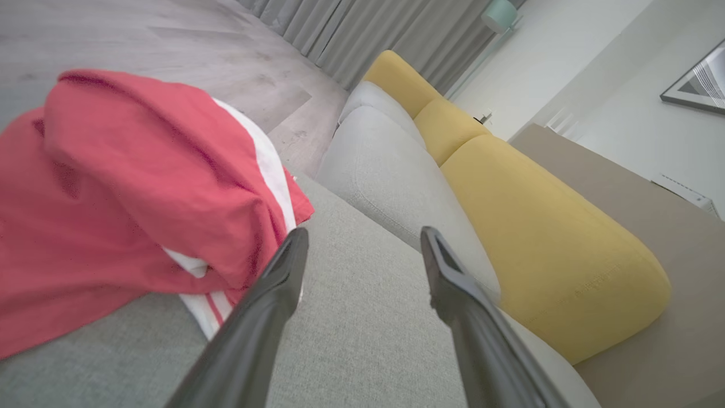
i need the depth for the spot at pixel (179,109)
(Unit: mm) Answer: 175
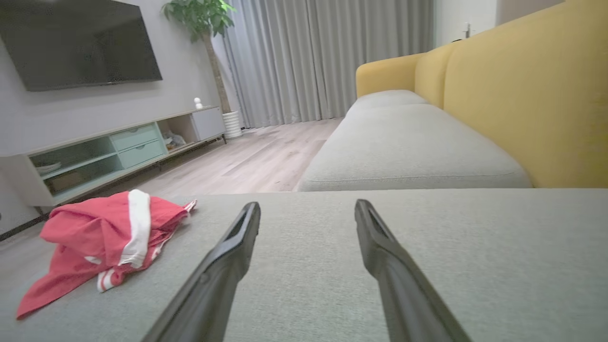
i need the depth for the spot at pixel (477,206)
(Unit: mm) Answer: 326
